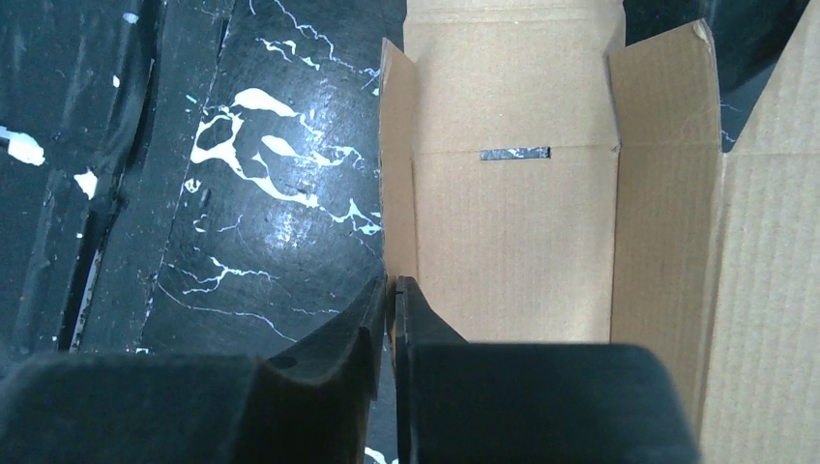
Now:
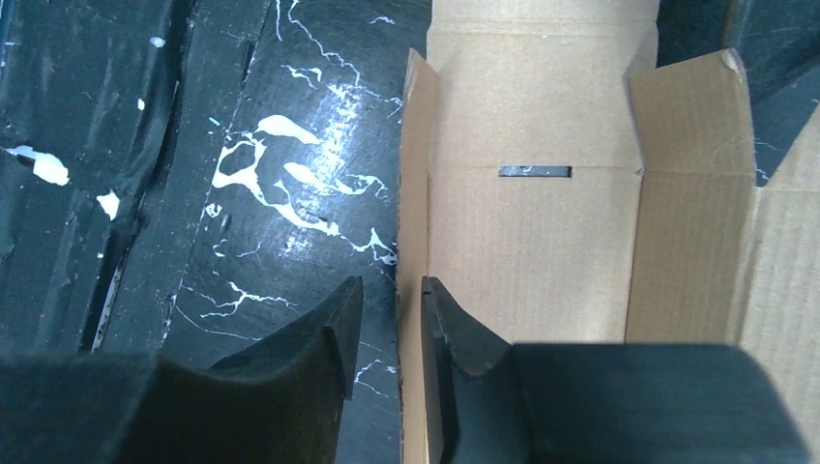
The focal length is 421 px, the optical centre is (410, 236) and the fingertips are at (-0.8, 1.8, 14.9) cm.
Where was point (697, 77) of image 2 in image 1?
[670, 49]
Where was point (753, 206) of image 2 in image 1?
[721, 171]
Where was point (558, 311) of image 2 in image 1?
[546, 289]
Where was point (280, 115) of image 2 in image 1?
[256, 88]
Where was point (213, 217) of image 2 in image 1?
[192, 193]
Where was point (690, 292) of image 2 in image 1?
[669, 259]
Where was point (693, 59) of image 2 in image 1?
[667, 32]
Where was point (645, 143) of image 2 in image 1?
[621, 120]
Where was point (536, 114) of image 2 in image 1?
[512, 98]
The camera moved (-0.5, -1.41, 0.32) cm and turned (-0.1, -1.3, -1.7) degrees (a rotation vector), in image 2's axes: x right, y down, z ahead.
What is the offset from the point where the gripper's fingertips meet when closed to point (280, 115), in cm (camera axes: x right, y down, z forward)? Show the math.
In image 1: (256, 88)
Lens distortion: small
With the camera's turn undone = (256, 88) rotated by (0.1, 1.3, 1.7) degrees = (271, 84)
Shift in y = 84 - 115 = -31 px
Pixels from centre = 84 - 236 = -152 px
Depth = (focal length * move down - pixels from centre * move ahead) / shift = (421 * (-1.41) - (-152) * 0.32) / (-31) = (-593.61 - (-48.64)) / (-31) = -544.97 / (-31) = 17.6 cm
Right of the camera = (x - centre x) * depth / focal length = (280 - 410) * 17.6 / 421 = -5.4 cm
Down from the camera = (y - centre y) * depth / focal length = (115 - 236) * 17.6 / 421 = -5.1 cm
Offset = (right, down, depth) - fingertips = (-5.4, -5.1, 17.6) - (-0.8, 1.8, 14.9) = (-4.6, -6.9, 2.7) cm
Would closing now pinch that exact spot? no
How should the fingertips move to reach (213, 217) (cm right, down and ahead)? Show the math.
In image 1: (192, 193)
Lens distortion: small
With the camera's turn undone = (192, 193) rotated by (0.1, 1.3, 1.7) degrees = (205, 187)
Shift in y = 187 - 217 = -30 px
Pixels from centre = 187 - 236 = -49 px
Depth = (focal length * move down - pixels from centre * move ahead) / shift = (421 * (-1.41) - (-49) * 0.32) / (-30) = (-593.61 - (-15.68)) / (-30) = -577.93 / (-30) = 19.3 cm
Right of the camera = (x - centre x) * depth / focal length = (213 - 410) * 19.3 / 421 = -9.0 cm
Down from the camera = (y - centre y) * depth / focal length = (217 - 236) * 19.3 / 421 = -0.9 cm
Offset = (right, down, depth) - fingertips = (-9.0, -0.9, 19.3) - (-0.8, 1.8, 14.9) = (-8.2, -2.7, 4.4) cm
Would closing now pinch that exact spot? no
